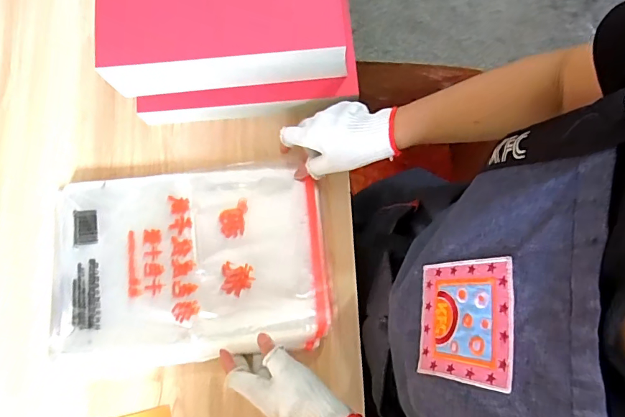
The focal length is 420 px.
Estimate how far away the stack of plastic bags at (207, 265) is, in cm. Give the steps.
Opposite edges: (53, 265), (325, 265)
True size ≈ 35.2 cm
Size in pixels = 325 − 53 = 272 px
Distance = focal length × true size / size in pixels = 420 × 35.2 / 272 = 54.4 cm
